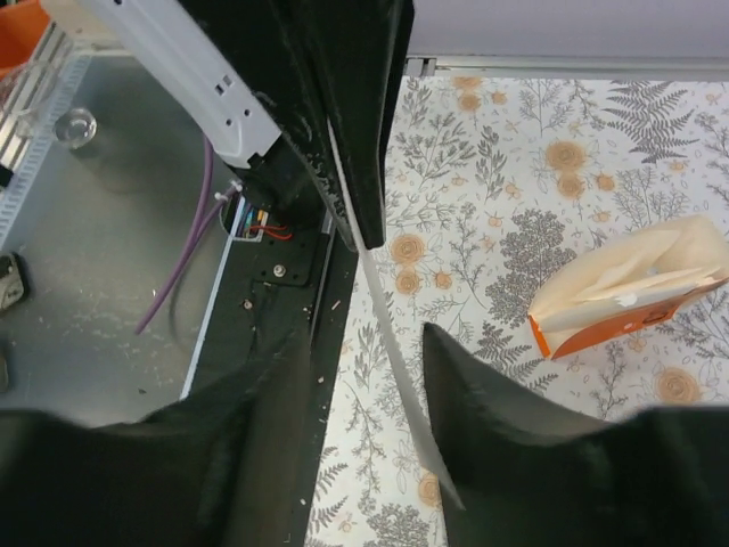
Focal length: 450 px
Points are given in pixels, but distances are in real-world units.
The Euclidean distance from point (198, 383) to point (494, 235) measures 37.4 cm.
Between point (207, 431) and point (7, 321), the distance is 67.0 cm.
The distance from the camera to point (507, 419) comes out to 7.3 cm.
The Euclidean distance from point (112, 245) to point (478, 139) measures 49.6 cm.
